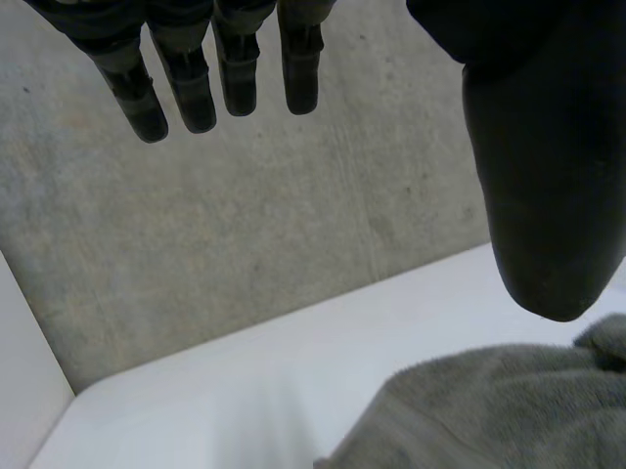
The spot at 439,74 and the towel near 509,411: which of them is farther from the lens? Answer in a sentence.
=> The spot at 439,74 is more distant.
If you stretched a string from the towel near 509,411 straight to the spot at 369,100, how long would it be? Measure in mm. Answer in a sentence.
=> The distance is about 537 millimeters.
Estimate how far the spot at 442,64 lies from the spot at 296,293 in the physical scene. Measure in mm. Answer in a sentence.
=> They're about 487 millimeters apart.
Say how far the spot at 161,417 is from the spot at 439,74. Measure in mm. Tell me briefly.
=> approx 703 millimeters
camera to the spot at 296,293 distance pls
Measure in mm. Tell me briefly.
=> Somewhere near 706 millimeters.
